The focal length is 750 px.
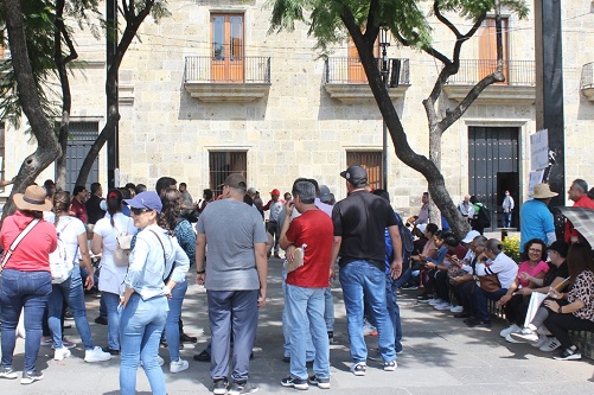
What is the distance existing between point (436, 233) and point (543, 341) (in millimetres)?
3790

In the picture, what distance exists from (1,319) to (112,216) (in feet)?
6.01

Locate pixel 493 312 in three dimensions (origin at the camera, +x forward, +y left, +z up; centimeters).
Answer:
(904, -230, -134)

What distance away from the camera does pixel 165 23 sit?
895 inches

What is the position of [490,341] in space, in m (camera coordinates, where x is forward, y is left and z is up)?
(8.06, -2.01, -1.49)

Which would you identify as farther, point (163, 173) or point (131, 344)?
point (163, 173)

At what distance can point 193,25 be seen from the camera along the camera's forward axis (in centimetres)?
2293

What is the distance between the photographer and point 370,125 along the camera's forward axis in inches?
946

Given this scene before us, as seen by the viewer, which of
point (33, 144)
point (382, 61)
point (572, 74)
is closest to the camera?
point (382, 61)

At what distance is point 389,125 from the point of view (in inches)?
432

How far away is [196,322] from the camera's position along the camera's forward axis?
30.1ft

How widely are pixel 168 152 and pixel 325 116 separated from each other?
5.06 meters

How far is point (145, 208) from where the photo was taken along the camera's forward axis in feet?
17.1

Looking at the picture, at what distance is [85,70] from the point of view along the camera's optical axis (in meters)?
22.1

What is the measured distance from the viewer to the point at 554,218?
8.68 metres

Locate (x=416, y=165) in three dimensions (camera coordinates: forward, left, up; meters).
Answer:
(10.93, -1.71, 0.46)

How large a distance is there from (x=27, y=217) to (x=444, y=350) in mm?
4207

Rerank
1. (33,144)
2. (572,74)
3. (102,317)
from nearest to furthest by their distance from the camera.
(102,317) < (33,144) < (572,74)

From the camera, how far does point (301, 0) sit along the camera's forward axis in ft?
34.7

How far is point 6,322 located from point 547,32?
6.23m

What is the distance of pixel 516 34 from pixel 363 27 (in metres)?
10.8

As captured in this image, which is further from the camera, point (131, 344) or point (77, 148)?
point (77, 148)

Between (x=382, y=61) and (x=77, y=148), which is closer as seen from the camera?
(x=382, y=61)
